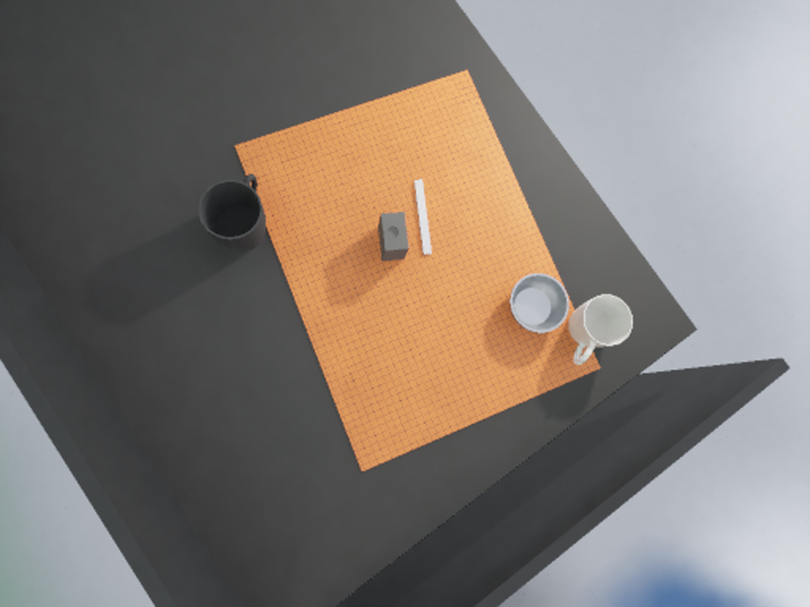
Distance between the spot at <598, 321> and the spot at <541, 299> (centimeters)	10.7
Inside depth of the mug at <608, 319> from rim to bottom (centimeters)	7.4
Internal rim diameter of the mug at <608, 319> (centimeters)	8.0
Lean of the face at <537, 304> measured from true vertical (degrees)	90
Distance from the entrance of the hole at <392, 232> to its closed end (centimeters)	0.5
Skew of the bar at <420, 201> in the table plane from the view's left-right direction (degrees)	83
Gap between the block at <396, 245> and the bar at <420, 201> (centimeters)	3.4
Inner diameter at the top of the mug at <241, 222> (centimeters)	8.8
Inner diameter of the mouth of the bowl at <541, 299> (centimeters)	9.3
